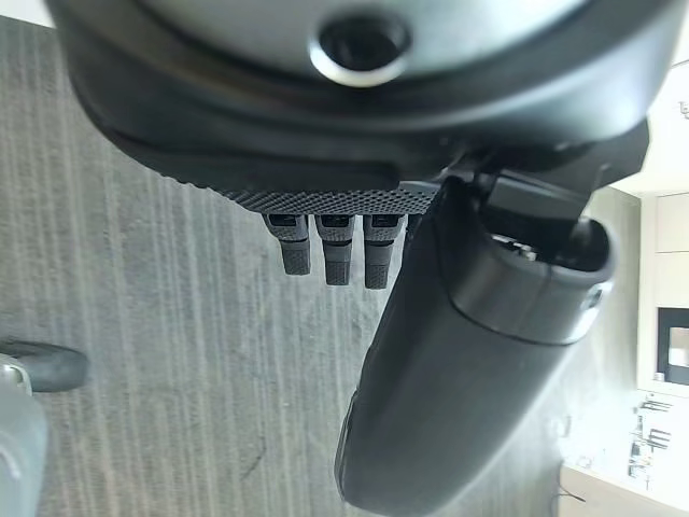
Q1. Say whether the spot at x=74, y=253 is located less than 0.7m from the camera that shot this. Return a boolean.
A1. True

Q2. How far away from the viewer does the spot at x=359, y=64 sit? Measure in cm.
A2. 4.4cm.

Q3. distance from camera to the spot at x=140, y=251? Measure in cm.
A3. 52.0cm.

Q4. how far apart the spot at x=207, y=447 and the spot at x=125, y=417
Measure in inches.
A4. 5.8in.

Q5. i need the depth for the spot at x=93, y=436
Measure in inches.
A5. 19.5in.

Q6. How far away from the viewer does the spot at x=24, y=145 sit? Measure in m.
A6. 0.440m.

